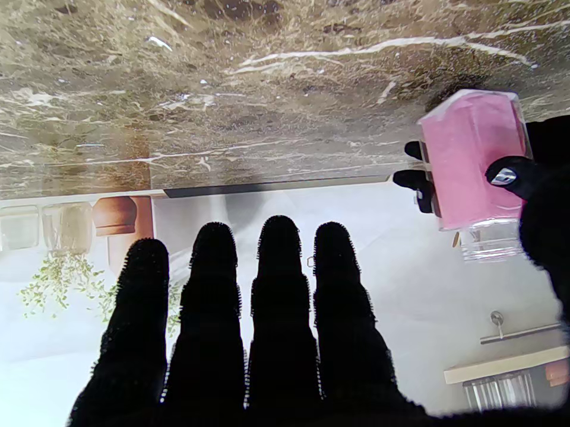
farther from camera: the surface at <503, 282> than the surface at <523, 34>? Return a boolean.
=> true
camera to the surface at <428, 374> distance pls
Answer in centimeters. Reply in plain English.
=> Approximately 70.3 centimetres.
What distance separates the surface at <156, 117> from the camera? Answer in centimeters. Reply in plain English.
=> Depth: 28.3 centimetres.
Between the surface at <466, 397> and the surface at <381, 55>, which is at greater depth? Reply in plain English.
=> The surface at <466, 397> is more distant.
How far away from the viewer does the surface at <12, 398> sit? Answer in centimeters. Reply in plain English.
=> Around 54.8 centimetres.
